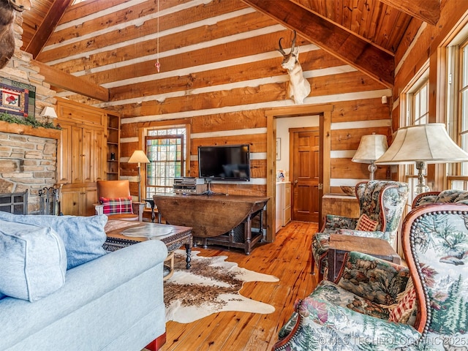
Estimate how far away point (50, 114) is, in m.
3.98
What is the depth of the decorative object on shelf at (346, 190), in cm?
324.2
